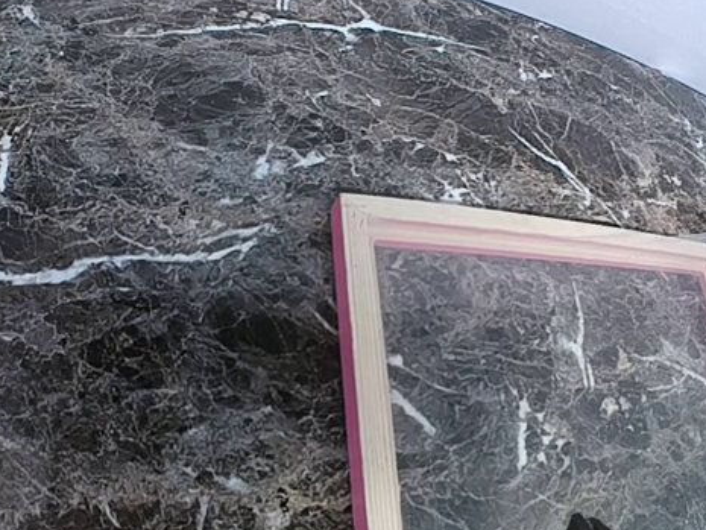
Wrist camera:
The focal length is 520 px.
What's the spatial distance between pixel x=205, y=283 and pixel x=598, y=137 in inches? Roughly is fine.
13
whether pixel x=105, y=284 is farther from the viewer than pixel x=635, y=58
Nope
For this image, is the camera closer to pixel x=598, y=137 or not, when compared with pixel x=304, y=337?
Nope
